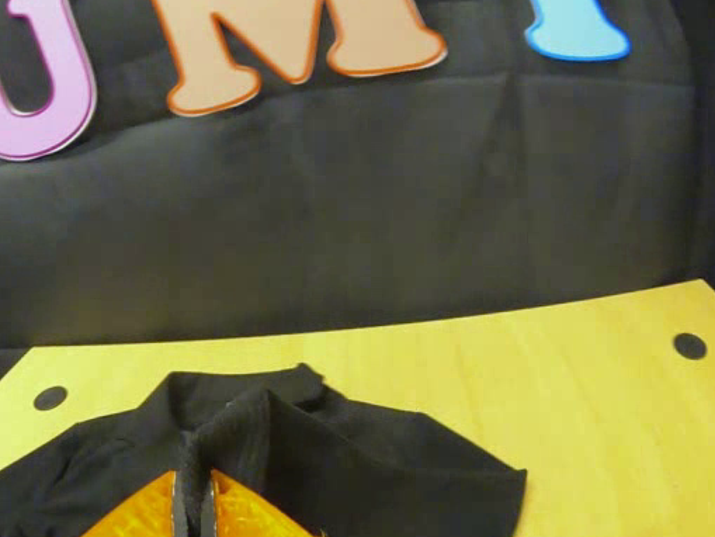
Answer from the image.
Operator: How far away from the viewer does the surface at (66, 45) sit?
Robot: 47 cm.
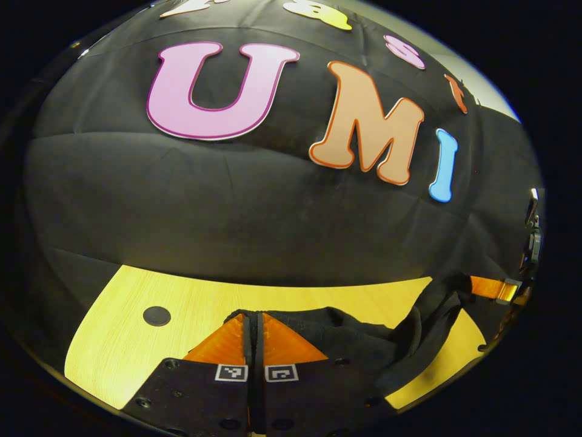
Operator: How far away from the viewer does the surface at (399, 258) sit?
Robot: 58 cm.
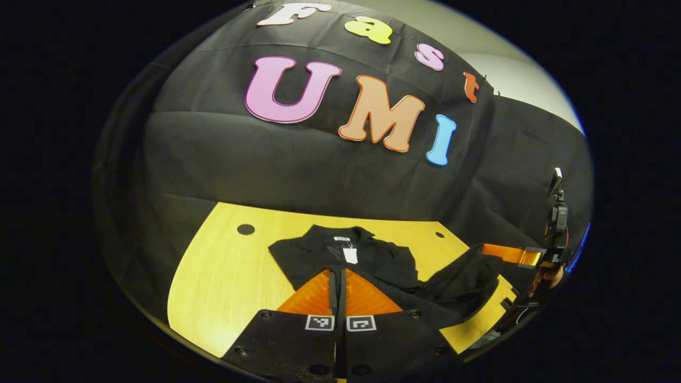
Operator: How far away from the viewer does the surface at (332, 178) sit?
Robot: 65 cm.
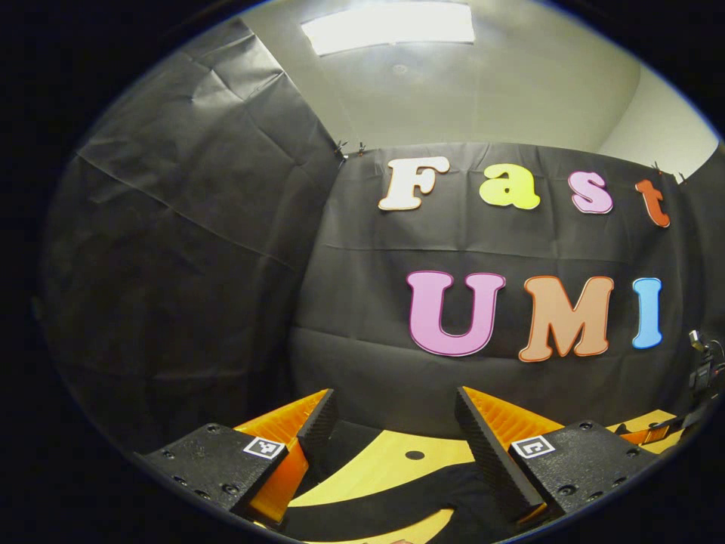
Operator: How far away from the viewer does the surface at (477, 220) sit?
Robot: 77 cm.
